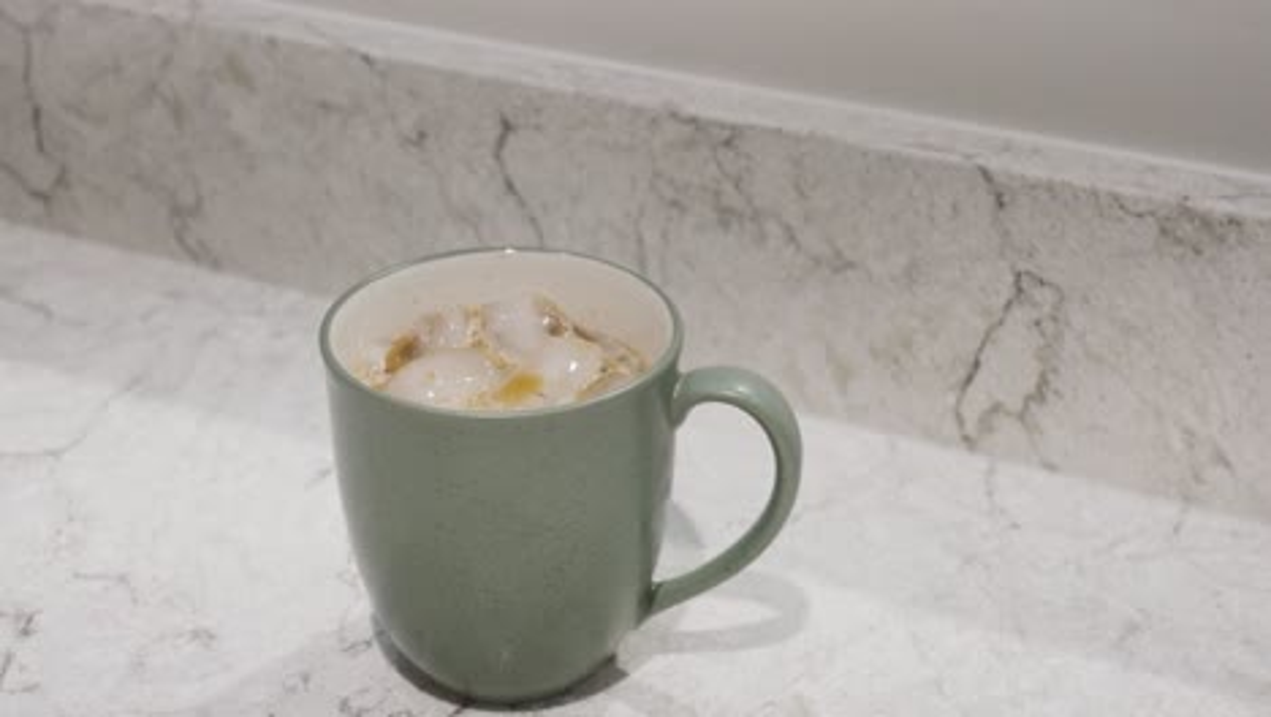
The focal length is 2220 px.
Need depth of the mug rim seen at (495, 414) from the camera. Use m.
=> Approx. 0.531 meters
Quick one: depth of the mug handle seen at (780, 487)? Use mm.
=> Approx. 564 millimeters
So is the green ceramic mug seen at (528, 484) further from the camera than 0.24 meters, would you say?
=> Yes
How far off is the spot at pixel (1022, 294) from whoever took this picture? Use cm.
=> Approx. 65.9 centimeters
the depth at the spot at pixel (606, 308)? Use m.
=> Approx. 0.599 meters
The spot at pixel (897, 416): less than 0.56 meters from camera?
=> No
